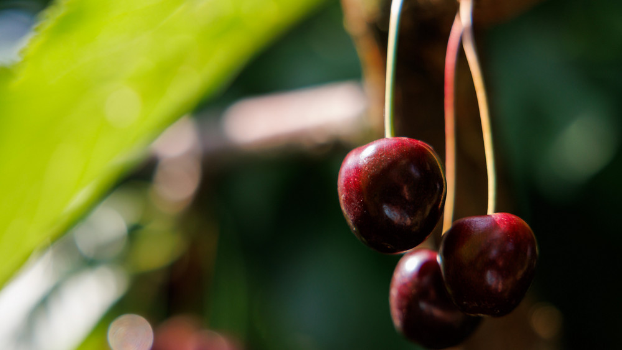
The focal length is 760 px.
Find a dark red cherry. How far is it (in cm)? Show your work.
Pixel: (392, 192)
Endpoints: (389, 253), (395, 137)
Apparent span = √((395 - 389)² + (253 - 137)²) = 116 px
Actual span ≈ 2.1 cm
Distance = focal length · actual span / apparent span = 760 · 2.1 / 116 = 13.8 cm
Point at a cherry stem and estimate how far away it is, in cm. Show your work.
Pixel: (450, 120)
Endpoints: (446, 230), (456, 16)
Apparent span = √((456 - 446)² + (230 - 16)²) = 214 px
Actual span ≈ 4.7 cm
Distance = focal length · actual span / apparent span = 760 · 4.7 / 214 = 16.7 cm
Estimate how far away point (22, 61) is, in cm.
16.0
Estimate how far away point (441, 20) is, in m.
0.179
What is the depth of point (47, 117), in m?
0.167
